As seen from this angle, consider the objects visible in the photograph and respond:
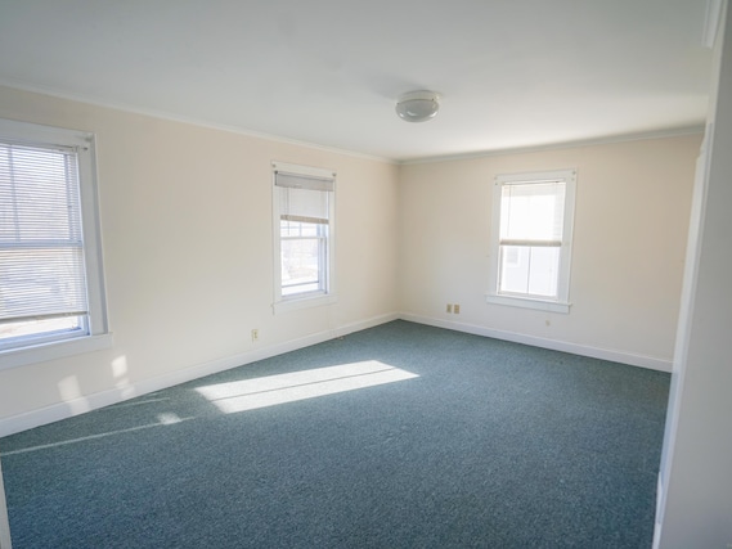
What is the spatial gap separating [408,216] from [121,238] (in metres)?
3.72

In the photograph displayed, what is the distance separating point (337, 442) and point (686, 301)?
208cm

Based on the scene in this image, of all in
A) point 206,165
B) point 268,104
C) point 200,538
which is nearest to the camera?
point 200,538

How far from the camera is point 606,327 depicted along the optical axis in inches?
170

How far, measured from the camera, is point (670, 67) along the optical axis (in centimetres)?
226

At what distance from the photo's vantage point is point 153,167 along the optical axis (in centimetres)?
324

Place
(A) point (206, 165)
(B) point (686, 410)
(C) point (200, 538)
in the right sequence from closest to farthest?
1. (B) point (686, 410)
2. (C) point (200, 538)
3. (A) point (206, 165)

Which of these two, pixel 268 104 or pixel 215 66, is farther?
pixel 268 104

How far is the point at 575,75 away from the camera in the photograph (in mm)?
2379

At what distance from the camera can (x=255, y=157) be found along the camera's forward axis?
13.0 ft

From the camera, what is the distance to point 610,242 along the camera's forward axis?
13.8ft

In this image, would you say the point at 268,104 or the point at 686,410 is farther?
the point at 268,104

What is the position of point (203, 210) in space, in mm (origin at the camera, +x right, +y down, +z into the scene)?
(-1469, -581, 3603)

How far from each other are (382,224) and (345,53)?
11.8ft

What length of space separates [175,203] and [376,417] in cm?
242

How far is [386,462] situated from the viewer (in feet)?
8.02

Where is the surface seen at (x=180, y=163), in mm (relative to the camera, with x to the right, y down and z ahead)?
(-1586, -945, 3402)

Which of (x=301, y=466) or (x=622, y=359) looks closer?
(x=301, y=466)

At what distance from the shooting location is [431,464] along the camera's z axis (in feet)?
7.95

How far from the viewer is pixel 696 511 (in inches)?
60.3

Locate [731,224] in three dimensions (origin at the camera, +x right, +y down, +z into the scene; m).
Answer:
(1.24, -0.17, 1.38)

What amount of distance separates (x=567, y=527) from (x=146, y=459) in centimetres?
238

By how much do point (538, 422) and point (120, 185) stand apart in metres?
3.62
